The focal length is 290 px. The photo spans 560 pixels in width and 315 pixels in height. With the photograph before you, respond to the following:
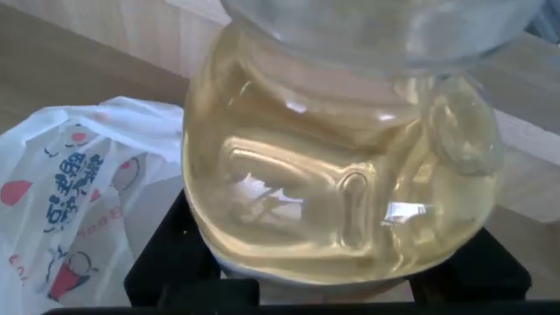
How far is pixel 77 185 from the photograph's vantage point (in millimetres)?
333

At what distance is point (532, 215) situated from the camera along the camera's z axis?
0.540 metres

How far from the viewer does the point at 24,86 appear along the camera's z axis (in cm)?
43.5

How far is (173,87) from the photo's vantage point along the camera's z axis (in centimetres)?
49.9

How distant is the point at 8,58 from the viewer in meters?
0.454

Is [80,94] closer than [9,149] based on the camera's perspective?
No

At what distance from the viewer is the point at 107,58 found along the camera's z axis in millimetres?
500

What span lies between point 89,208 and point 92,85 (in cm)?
22.9

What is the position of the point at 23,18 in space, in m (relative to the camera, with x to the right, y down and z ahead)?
(-0.451, -0.242, 0.496)

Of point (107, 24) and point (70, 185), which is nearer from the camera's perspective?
point (70, 185)

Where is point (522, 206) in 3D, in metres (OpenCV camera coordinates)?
(0.457, 0.096, 0.531)

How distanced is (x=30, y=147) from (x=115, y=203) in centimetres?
11.5

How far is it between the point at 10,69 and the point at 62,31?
0.111m

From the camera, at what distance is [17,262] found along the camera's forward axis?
286mm

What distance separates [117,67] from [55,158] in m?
0.248

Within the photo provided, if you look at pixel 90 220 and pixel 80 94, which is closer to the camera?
pixel 90 220

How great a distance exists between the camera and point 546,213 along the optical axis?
52.7 centimetres

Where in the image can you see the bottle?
[341, 192]
